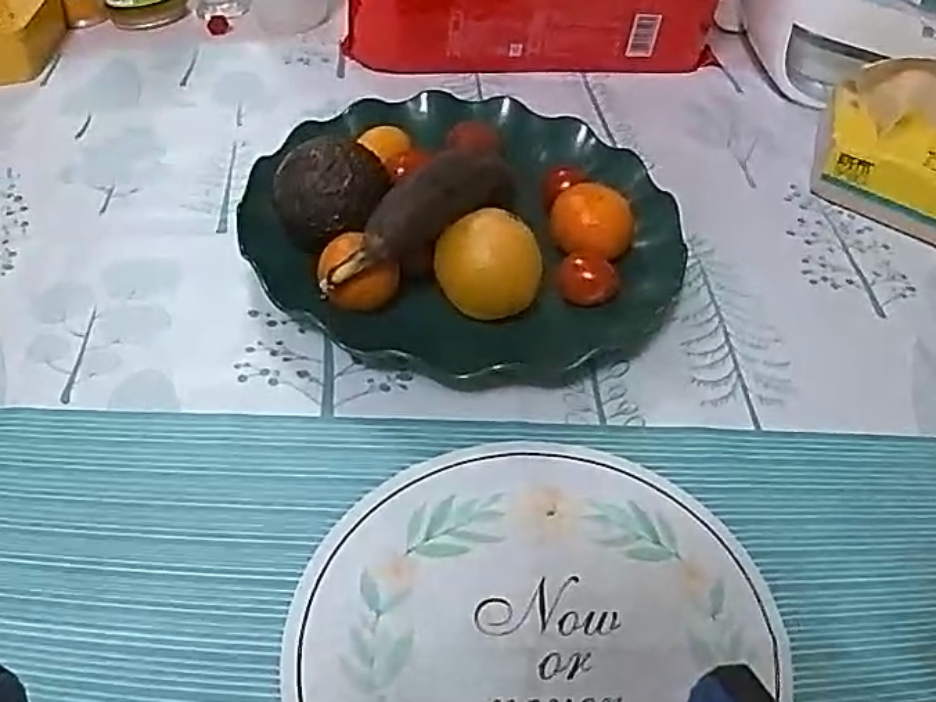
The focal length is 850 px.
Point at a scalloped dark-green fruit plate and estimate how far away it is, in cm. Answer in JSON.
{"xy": [555, 342], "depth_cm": 40.3}
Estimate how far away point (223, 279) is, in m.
0.446
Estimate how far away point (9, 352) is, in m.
0.416
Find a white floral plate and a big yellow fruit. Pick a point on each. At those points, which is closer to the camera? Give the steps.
White floral plate: at (501, 636), depth ~ 32.0 cm
Big yellow fruit: at (486, 254), depth ~ 39.1 cm
Comparison: 32.0 < 39.1
Closer: white floral plate
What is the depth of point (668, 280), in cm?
41.0
